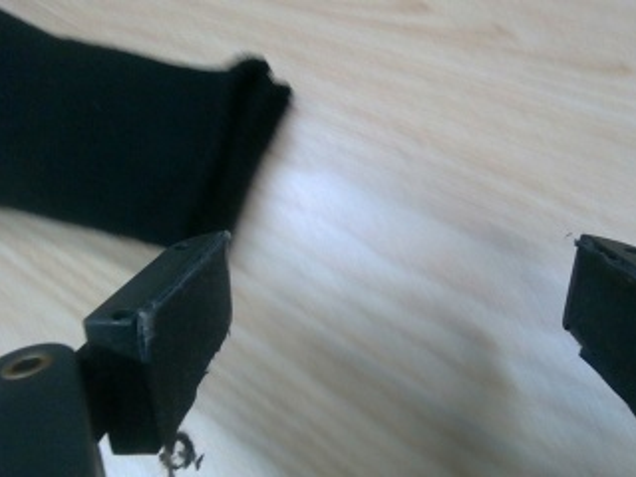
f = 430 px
> how far between the surface at (627, 247) and the surface at (334, 332)
Measure in millimetres.
about 78 mm
> camera to the surface at (621, 372) distance pls
Measure in millimetres.
about 75 mm
> Checking: how far is the surface at (627, 247) from my camera right now, in millimetres?
about 81 mm
> Which is closer: the surface at (456, 187), the surface at (169, 24)?
the surface at (456, 187)
